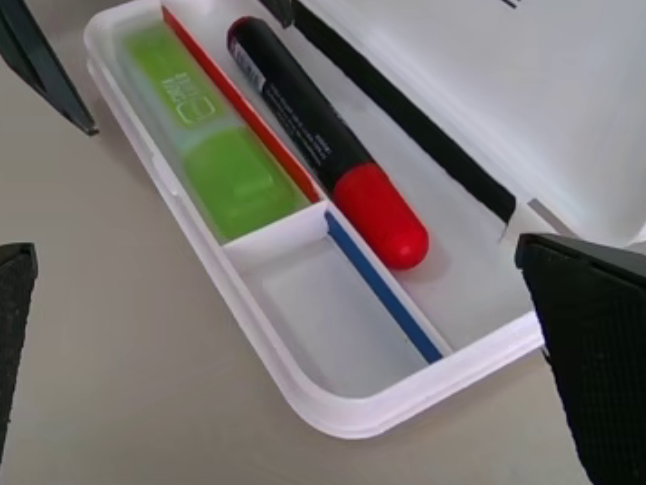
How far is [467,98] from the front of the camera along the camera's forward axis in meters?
0.24

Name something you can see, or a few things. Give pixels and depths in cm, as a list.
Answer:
- red marker (323,138): 23.8 cm

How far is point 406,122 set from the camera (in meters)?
0.25

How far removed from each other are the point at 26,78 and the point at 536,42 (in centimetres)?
15.7

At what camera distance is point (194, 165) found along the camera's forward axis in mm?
240

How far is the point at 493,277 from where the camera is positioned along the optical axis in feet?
0.73

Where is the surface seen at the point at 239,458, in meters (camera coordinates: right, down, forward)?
(-0.022, 0.057, 0.189)

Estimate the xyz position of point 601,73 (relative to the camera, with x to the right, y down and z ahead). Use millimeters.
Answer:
(71, -44, 192)

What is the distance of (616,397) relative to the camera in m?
0.08

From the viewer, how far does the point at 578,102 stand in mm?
202

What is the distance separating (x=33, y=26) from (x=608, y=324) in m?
0.20

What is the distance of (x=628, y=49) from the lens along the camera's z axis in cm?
18.3

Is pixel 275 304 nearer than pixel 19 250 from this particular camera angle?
No

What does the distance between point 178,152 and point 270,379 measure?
0.09 metres

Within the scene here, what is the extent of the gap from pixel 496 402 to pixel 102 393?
10.8 cm

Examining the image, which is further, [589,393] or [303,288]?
[303,288]

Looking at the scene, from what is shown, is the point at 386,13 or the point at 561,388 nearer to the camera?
the point at 561,388

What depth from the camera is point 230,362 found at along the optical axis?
207mm
